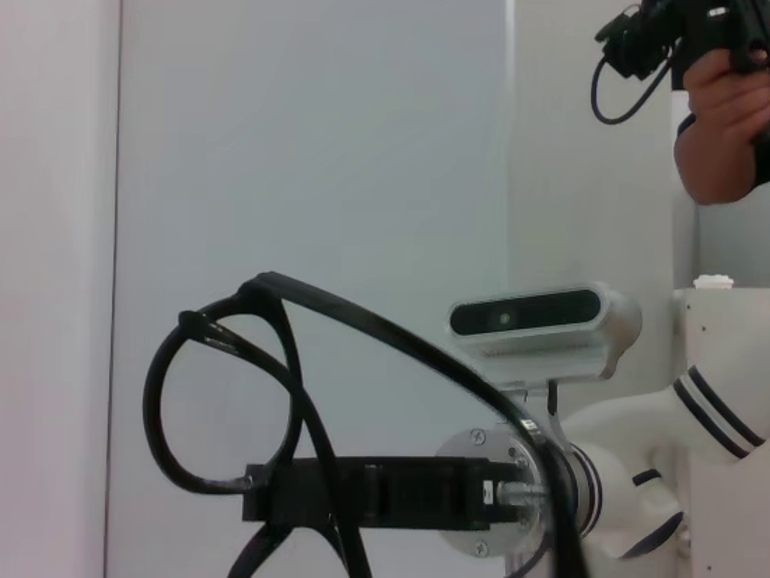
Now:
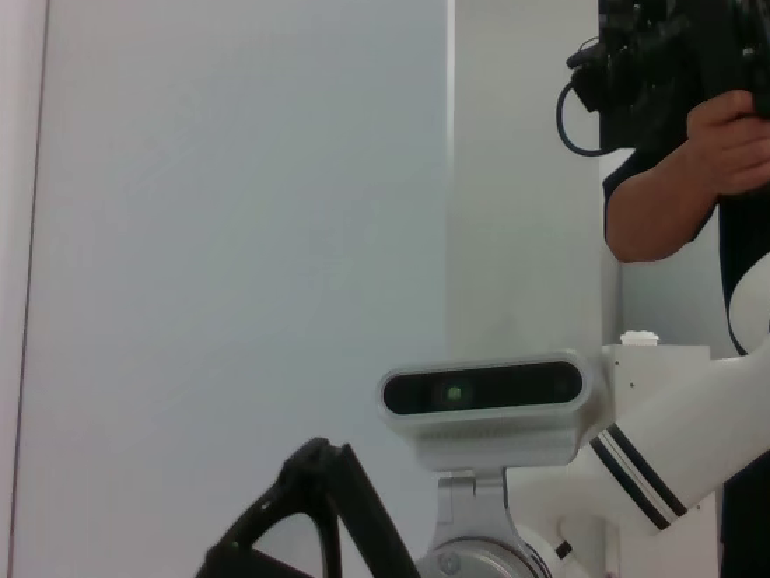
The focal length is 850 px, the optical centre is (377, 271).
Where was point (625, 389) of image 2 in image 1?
[697, 332]
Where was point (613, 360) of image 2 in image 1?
[685, 304]
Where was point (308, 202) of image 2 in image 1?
[374, 146]
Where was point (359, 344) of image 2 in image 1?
[423, 283]
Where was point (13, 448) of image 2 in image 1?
[106, 378]
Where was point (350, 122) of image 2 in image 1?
[414, 66]
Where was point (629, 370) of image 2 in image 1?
[701, 313]
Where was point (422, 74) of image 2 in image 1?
[484, 17]
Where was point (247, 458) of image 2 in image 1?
[319, 388]
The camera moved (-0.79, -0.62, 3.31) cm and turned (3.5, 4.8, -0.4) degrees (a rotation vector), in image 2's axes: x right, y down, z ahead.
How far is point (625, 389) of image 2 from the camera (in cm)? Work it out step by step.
Match in image 1: (697, 332)
Lens distortion: small
Without the rotation = (697, 332) rotated by (-3.5, -4.8, 0.4) degrees = (619, 384)
Shift in x = 619 - 625 = -6 px, too small to triangulate
Depth by eye: about 183.7 cm
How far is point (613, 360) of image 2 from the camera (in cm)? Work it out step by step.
Match in image 1: (685, 304)
Lens distortion: small
Without the rotation = (685, 304) rotated by (-3.5, -4.8, 0.4) degrees = (607, 357)
Shift in x = 607 - 613 = -6 px, too small to triangulate
Depth by eye: about 184.9 cm
